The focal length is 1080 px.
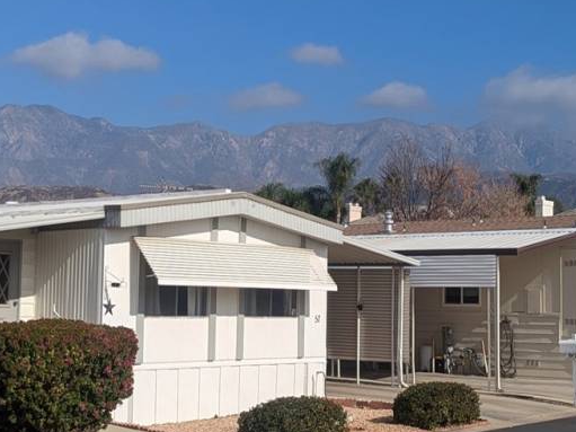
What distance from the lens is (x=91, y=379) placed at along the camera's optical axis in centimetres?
1274

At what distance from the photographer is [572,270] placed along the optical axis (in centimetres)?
2476

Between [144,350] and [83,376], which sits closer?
[83,376]

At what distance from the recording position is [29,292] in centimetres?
1729

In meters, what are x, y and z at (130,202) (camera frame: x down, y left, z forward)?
(-0.22, 2.49, 17.24)

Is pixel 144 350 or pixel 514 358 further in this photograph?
pixel 514 358

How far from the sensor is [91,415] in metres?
12.7

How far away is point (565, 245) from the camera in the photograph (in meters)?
25.0

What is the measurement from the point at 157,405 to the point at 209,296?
2021 millimetres

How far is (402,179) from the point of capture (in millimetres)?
58284

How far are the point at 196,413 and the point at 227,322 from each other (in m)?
1.60

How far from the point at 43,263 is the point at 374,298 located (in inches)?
382

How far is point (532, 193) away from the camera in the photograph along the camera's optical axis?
66.2 m

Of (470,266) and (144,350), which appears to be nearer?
(144,350)

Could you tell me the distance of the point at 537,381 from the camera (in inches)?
969

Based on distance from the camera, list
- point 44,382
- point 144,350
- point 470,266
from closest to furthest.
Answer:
point 44,382, point 144,350, point 470,266

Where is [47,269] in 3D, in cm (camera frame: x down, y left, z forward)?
(83, 376, 1721)

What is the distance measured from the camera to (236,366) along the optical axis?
1850 cm

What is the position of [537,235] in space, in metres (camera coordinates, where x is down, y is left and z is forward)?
(0.45, -5.85, 25.23)

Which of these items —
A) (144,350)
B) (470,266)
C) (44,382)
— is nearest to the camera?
(44,382)

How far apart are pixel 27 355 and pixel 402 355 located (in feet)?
43.7

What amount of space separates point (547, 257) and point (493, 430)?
8.75 metres

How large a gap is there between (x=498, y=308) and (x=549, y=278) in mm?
2664
